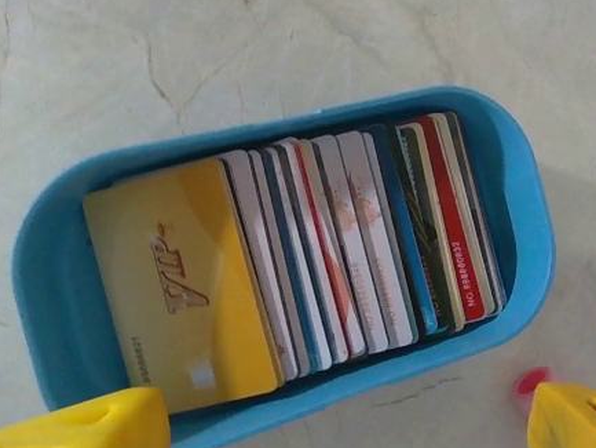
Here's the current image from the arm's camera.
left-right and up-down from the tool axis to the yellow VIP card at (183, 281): Left 5.8 centimetres; down 3.5 centimetres
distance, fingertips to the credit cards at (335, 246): 11.5 centimetres
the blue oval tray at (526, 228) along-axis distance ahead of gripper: 13.1 centimetres
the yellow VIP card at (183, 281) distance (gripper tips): 11.7 centimetres
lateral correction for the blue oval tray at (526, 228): Right 7.5 centimetres
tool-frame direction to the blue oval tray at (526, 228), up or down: Down
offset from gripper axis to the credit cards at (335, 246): Left 0.4 centimetres; down 2.9 centimetres
